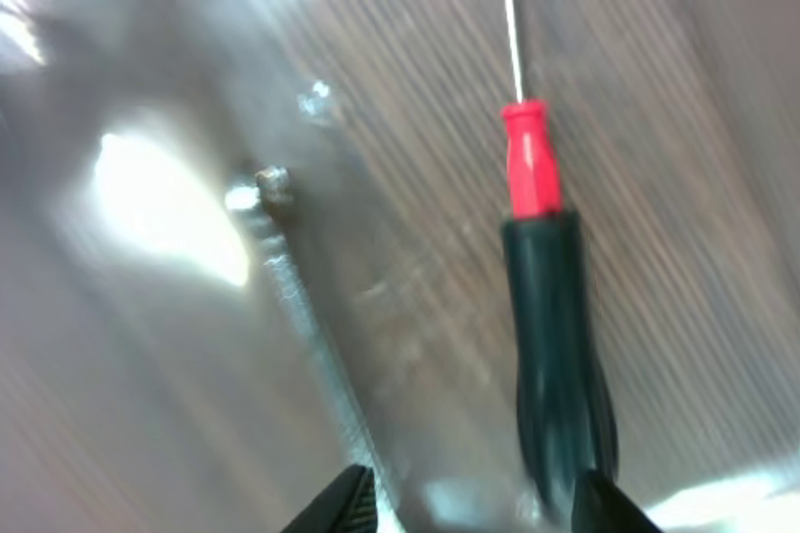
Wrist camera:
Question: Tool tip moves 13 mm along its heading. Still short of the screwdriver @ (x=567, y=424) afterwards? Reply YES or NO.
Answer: YES

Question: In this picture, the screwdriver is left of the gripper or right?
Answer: right

